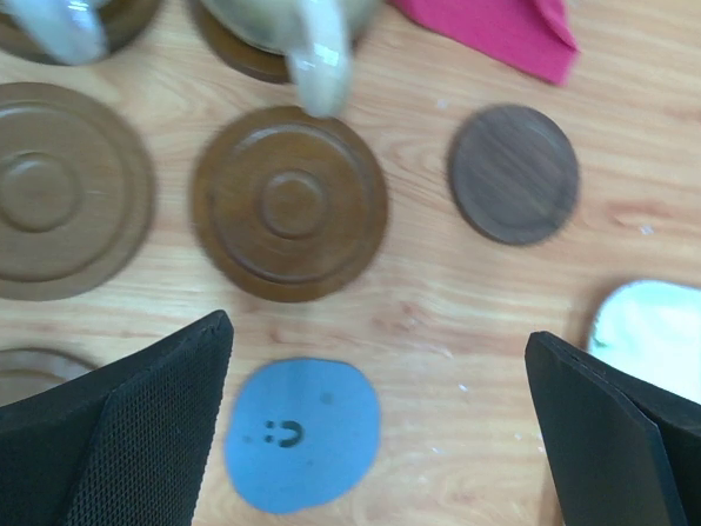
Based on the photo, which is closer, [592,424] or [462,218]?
[592,424]

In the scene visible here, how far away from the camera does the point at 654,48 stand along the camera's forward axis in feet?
1.15

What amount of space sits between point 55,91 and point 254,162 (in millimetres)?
104

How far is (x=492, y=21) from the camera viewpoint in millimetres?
308

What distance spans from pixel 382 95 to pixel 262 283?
13.4 cm

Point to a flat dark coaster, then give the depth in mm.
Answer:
[514,172], 314 mm

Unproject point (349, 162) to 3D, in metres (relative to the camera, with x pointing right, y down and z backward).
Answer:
(0.000, -0.057, -0.292)

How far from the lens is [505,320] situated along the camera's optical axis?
0.31 meters

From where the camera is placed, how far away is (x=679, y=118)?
348 mm

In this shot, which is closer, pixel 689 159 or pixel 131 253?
pixel 131 253

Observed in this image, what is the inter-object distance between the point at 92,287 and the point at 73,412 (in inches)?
7.96

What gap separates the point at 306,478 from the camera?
27.9cm

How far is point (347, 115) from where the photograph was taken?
304 millimetres

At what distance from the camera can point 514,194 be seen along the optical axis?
0.31 m

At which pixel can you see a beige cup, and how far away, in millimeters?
[285, 21], 227 millimeters

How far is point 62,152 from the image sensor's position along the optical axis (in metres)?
0.27

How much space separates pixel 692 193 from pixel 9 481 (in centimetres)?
40.6

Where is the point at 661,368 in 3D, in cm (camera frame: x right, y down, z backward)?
(20.7, 7.0, -32.2)

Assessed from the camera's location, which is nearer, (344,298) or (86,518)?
(86,518)
